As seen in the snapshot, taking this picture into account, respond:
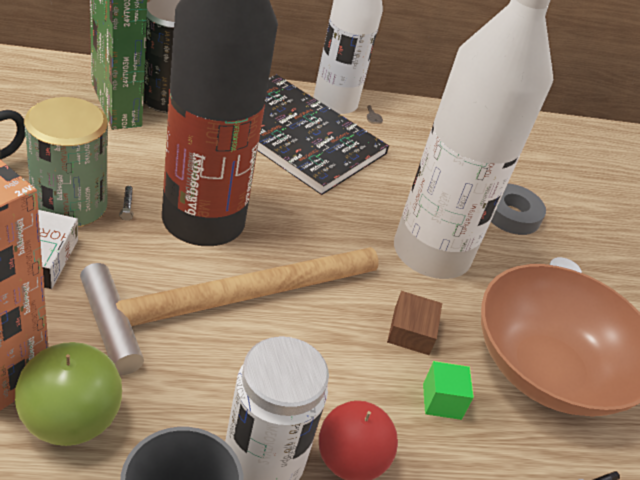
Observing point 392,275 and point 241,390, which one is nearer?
point 241,390

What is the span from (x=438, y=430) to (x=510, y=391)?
0.300 feet

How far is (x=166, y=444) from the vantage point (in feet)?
1.763

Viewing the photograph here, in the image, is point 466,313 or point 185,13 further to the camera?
point 466,313

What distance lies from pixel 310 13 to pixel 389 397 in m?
0.648

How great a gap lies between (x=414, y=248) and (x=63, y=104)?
14.71 inches

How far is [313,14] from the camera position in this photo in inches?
45.21

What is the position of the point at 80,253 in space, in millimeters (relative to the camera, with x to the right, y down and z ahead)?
(-231, 13, 764)

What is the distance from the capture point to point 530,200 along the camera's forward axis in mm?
930

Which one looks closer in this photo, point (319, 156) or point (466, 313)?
point (466, 313)

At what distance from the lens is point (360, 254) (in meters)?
0.799

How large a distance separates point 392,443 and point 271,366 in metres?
0.129

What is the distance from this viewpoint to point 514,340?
0.780 meters

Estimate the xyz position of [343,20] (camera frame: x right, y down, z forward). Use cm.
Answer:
(2.8, -26.1, 93.9)

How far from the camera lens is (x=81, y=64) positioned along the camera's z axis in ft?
3.269

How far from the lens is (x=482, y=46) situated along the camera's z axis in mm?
681

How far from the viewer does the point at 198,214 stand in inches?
30.41
